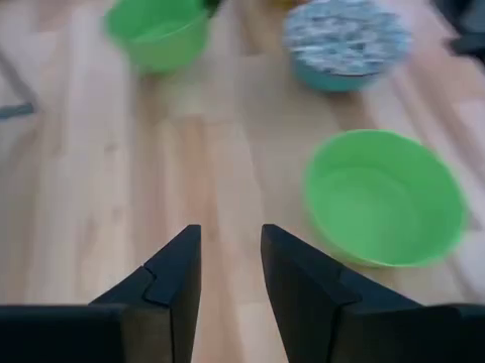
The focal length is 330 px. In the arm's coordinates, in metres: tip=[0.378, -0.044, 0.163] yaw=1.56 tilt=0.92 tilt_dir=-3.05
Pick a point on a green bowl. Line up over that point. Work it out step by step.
Green bowl: pixel (386, 203)
Spot straight below the gripper: (245, 325)
Error right in the picture ≈ 0.133 m
Error up in the picture ≈ 0.098 m
Picture right, in the arm's axes = (cos(yaw), sin(yaw)) = (cos(1.56), sin(1.56)) = (0.011, 1.000)
Picture up, in the arm's axes = (-sin(yaw), cos(yaw)) = (-1.000, 0.011)
Move = error right * picture right + error up * picture up = 0.133 * (0.011, 1.000) + 0.098 * (-1.000, 0.011) = (-0.097, 0.134) m
Target = tip + move = (0.378, -0.044) + (-0.097, 0.134) = (0.281, 0.090) m
Length of the move = sqrt((-0.097)^2 + 0.134^2) = 0.165 m
Lined up before moving (within 0.02 m)? 0.165 >= 0.02, so no
